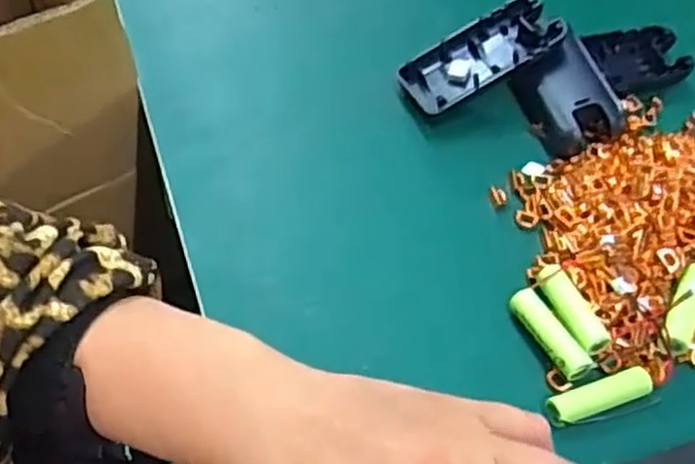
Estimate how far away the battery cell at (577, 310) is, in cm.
37.2
